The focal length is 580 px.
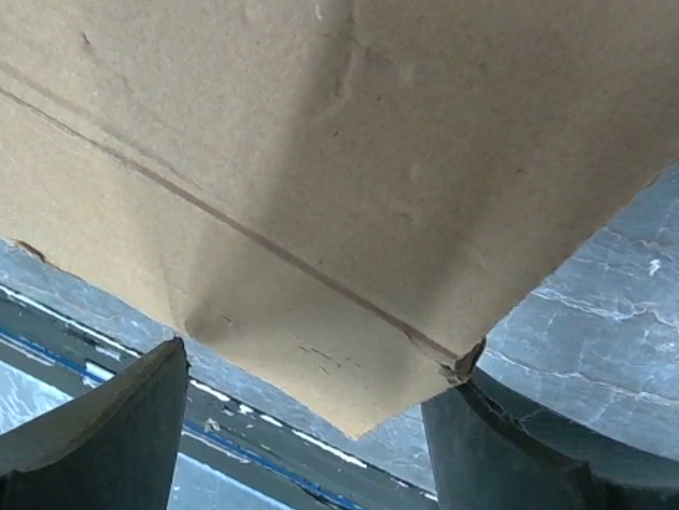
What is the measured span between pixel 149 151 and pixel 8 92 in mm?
31

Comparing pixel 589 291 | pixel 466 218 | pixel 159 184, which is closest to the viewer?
pixel 466 218

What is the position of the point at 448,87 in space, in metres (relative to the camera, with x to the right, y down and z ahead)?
(0.014, -0.021, 0.076)

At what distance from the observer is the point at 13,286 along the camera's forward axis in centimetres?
35.5

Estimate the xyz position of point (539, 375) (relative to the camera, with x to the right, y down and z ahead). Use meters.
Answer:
(0.078, 0.047, 0.226)

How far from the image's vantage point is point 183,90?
91 mm

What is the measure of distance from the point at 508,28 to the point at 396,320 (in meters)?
0.05

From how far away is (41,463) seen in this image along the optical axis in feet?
0.23

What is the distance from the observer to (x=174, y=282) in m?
0.13

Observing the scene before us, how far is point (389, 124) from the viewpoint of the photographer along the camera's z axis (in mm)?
83

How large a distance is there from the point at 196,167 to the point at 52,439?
5.0cm

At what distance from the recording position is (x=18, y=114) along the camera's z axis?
0.11 m

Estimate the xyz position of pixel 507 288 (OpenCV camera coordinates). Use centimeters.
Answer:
(2.6, 0.5, 9.2)

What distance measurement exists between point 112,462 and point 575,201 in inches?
3.13

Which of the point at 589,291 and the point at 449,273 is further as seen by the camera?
the point at 589,291

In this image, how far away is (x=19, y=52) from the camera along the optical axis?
0.10 metres

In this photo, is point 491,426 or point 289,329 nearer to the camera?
point 491,426

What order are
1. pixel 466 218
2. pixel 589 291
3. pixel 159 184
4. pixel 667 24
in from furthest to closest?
pixel 589 291 → pixel 159 184 → pixel 466 218 → pixel 667 24

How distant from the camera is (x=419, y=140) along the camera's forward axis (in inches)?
3.24

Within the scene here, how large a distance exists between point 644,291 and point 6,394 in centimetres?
53.1

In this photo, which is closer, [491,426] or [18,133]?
[491,426]

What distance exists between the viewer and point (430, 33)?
0.07 meters

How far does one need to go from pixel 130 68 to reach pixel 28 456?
6.1 centimetres
